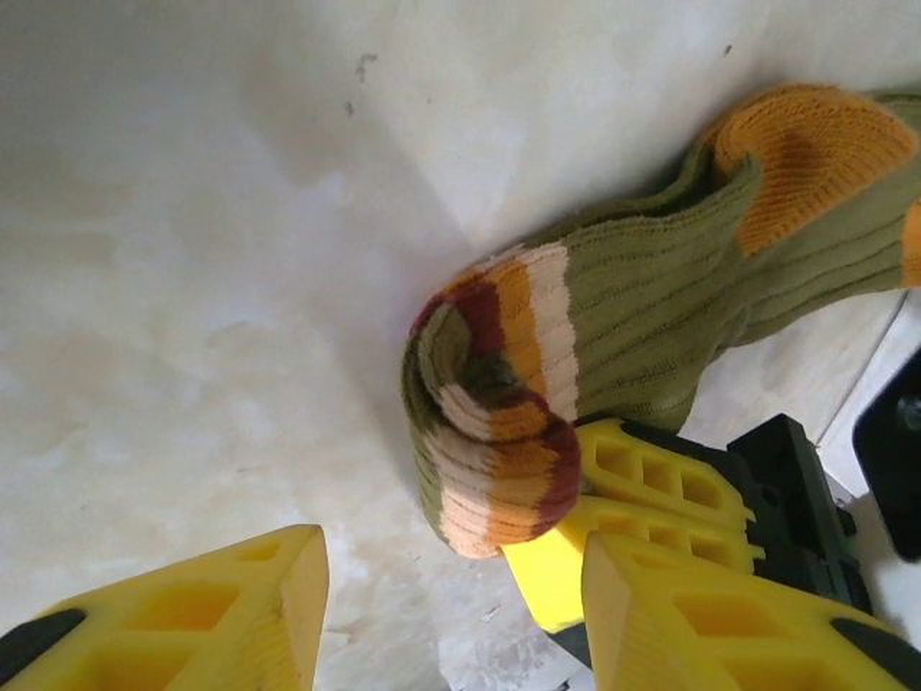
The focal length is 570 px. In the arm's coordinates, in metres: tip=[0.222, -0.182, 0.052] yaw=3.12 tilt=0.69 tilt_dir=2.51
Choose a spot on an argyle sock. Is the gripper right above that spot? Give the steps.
Argyle sock: pixel (787, 215)
Going straight down, the gripper lands at: (345, 397)
Offset right in the picture ≈ 0.119 m
Offset up in the picture ≈ 0.010 m
Picture right, in the arm's axes = (cos(yaw), sin(yaw)) = (cos(3.12), sin(3.12)) = (-1.000, 0.022)
Picture up, in the arm's axes = (-sin(yaw), cos(yaw)) = (-0.022, -1.000)
Move = offset right * picture right + offset up * picture up = 0.119 * (-1.000, 0.022) + 0.010 * (-0.022, -1.000) = (-0.119, -0.007) m
Goal = tip + move = (0.222, -0.182) + (-0.119, -0.007) = (0.103, -0.189) m
Distance to move = sqrt((-0.119)^2 + (-0.007)^2) = 0.119 m
Lined up (within 0.02 m)? 0.119 >= 0.02, so no
